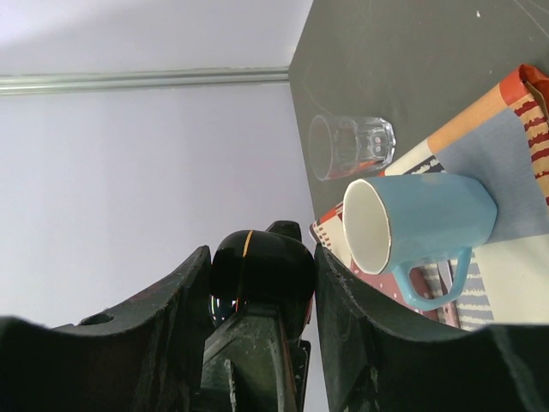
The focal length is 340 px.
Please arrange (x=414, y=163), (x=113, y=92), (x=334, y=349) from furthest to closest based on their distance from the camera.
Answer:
(x=113, y=92) > (x=414, y=163) > (x=334, y=349)

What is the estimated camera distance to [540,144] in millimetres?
227

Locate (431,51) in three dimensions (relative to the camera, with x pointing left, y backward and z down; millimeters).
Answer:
(-161, -339, -161)

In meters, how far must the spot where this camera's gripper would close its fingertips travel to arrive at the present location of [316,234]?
0.593

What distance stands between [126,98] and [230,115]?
0.249m

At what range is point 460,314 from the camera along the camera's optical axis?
338 millimetres

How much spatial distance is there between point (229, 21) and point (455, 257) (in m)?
0.638

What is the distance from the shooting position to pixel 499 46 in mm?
264

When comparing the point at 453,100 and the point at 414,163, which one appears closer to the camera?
the point at 453,100

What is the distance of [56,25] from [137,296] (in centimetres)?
76.2

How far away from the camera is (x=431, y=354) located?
4.5cm

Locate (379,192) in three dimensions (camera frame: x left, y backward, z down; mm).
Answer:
(-80, -256, -12)

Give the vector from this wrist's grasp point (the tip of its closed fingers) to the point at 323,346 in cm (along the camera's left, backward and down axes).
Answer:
(-2.1, 3.1, 2.8)

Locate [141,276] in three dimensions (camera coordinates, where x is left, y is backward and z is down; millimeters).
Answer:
(283, -711, 144)

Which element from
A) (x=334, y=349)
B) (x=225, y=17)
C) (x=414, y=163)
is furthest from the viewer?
(x=225, y=17)

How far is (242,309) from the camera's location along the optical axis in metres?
0.132

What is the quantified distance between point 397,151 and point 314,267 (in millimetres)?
324

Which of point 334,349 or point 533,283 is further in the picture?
point 533,283

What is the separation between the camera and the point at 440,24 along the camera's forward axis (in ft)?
1.060

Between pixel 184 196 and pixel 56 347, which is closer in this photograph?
pixel 56 347

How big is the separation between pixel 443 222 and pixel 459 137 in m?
0.087

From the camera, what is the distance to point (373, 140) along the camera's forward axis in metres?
0.414

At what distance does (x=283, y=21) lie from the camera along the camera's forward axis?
0.708m

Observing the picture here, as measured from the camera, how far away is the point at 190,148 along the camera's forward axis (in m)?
0.796

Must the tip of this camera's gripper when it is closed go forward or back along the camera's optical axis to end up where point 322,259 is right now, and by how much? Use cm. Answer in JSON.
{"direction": "back", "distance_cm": 2.4}

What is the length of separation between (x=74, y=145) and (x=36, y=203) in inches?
5.90

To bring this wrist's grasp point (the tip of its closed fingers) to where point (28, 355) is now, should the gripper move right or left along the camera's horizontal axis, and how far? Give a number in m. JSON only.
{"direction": "left", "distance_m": 0.024}
